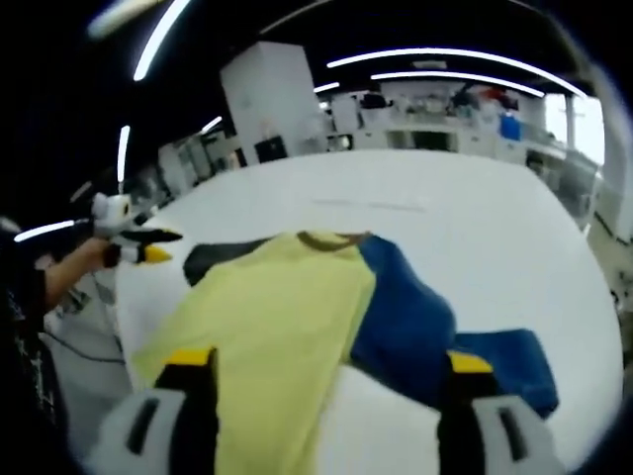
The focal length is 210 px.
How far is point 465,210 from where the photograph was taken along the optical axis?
329 mm

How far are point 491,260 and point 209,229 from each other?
0.69m

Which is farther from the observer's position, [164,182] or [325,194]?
[164,182]

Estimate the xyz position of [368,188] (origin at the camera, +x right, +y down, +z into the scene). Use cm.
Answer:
(11.1, -17.0, 50.4)

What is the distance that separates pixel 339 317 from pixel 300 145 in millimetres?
3110

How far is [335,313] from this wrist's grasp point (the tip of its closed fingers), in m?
0.10

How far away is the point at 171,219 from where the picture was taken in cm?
91.3

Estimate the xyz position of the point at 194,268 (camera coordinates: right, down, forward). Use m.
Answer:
(-0.271, 0.028, 0.372)

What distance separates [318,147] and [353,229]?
3.01 meters

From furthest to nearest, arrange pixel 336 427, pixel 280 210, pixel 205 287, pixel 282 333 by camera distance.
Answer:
pixel 280 210, pixel 205 287, pixel 282 333, pixel 336 427

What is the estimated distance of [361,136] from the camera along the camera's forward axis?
208.9 cm

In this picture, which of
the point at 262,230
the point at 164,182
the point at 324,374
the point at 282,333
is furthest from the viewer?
the point at 164,182

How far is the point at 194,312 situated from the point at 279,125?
2.99 meters

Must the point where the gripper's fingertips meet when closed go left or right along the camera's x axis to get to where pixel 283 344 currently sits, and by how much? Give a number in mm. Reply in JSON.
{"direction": "left", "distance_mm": 57}

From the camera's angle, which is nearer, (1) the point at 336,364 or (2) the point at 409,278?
(1) the point at 336,364

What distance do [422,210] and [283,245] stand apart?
271 millimetres

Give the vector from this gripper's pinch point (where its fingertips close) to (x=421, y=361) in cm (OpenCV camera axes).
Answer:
(7.3, 3.7, 2.3)

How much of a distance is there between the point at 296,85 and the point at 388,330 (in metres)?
3.68

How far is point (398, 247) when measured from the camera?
11.17 inches

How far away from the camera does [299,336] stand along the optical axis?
0.22 meters

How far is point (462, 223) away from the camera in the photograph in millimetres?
303

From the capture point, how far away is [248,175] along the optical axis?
1.10m

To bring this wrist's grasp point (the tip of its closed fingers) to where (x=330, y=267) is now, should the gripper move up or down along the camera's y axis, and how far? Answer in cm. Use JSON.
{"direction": "up", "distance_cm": 3.8}

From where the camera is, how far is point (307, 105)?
2760mm

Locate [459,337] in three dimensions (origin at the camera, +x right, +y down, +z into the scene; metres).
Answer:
(0.135, 0.083, 0.166)

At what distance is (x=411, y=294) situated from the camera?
21.0 cm

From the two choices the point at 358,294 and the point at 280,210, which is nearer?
the point at 358,294
